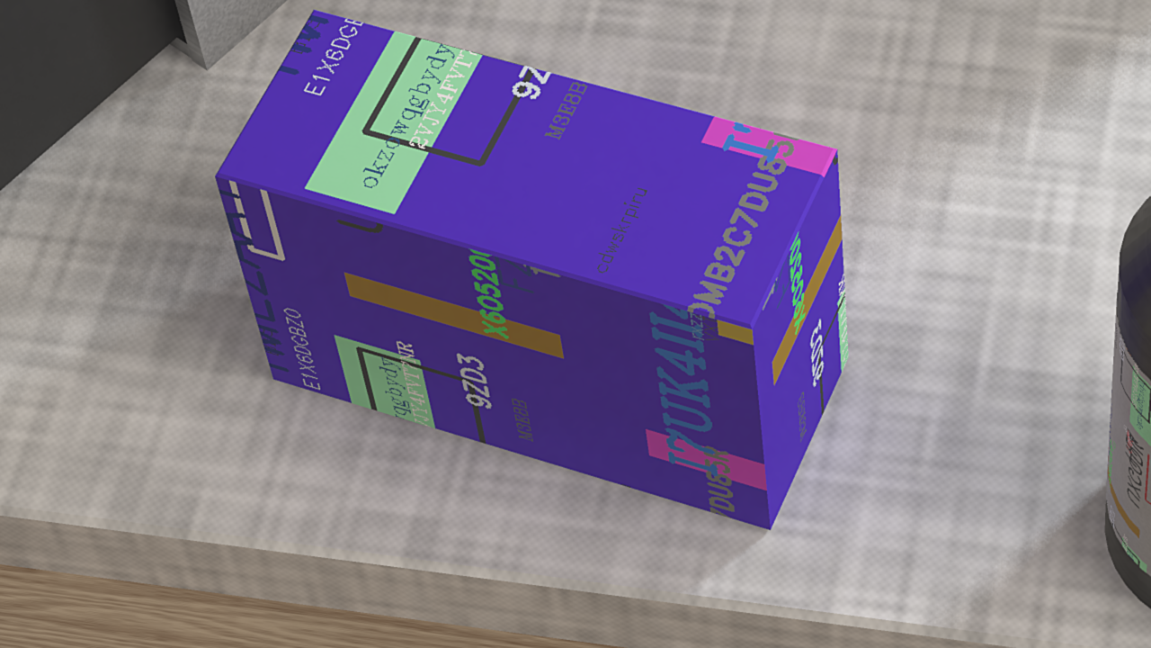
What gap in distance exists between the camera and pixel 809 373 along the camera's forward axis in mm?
881

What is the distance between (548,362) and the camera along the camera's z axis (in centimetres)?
86.5

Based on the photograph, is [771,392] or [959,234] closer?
[771,392]

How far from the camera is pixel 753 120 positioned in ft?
3.176

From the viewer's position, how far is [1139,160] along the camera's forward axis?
3.106ft

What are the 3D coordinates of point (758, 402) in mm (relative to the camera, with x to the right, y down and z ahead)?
(45, 19, 840)

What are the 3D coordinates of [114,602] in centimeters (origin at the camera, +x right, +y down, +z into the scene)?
(-26.9, 16.3, 201.6)

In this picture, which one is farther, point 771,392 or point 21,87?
point 21,87

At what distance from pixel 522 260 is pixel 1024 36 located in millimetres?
211

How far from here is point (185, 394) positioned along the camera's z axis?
3.054ft

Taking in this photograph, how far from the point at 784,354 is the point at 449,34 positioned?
19.3 centimetres

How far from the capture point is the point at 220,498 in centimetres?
91.0

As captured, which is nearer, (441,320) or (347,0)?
(441,320)

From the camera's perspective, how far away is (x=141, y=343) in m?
0.942

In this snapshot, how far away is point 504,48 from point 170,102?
97mm

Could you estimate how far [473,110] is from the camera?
86.2 cm

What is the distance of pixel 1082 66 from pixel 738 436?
0.181 meters
